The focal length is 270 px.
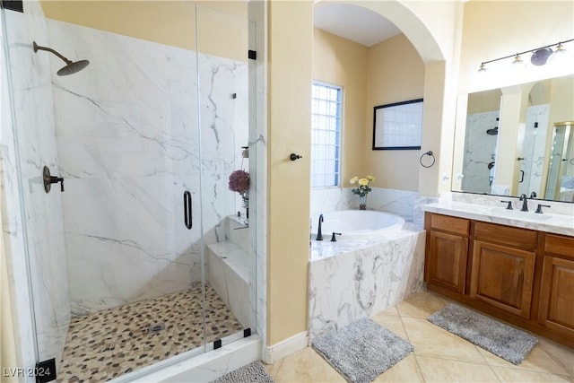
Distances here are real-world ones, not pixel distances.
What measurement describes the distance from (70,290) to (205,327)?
3.79 feet

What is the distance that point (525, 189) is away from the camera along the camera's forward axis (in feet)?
7.97

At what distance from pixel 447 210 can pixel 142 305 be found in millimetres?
2865

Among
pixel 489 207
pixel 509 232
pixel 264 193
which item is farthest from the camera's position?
pixel 489 207

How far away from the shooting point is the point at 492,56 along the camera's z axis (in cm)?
257

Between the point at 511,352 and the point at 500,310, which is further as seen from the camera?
the point at 500,310

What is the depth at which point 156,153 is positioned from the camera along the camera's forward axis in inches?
97.3

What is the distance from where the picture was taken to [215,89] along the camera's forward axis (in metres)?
2.60

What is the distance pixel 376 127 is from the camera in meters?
3.63

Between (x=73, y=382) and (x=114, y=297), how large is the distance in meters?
0.85

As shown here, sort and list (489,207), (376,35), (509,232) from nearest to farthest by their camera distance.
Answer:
(509,232) → (489,207) → (376,35)

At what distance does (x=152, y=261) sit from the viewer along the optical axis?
8.32 ft

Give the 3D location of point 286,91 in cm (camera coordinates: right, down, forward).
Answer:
(0, -61, 166)

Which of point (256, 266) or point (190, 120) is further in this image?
point (190, 120)

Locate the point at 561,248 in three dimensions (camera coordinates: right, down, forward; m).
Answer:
(1.87, 0.39, 1.85)

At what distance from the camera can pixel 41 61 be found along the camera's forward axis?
1.80 meters

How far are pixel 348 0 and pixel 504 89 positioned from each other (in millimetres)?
1728

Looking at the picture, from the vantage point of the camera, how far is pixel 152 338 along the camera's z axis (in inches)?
77.1

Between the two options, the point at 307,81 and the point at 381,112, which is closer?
the point at 307,81

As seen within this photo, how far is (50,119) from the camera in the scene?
194 cm

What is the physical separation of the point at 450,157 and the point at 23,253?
3380 mm

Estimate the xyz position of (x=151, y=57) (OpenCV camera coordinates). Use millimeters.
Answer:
(-1186, -1166, 2373)

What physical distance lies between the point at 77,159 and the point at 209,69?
1.35 metres
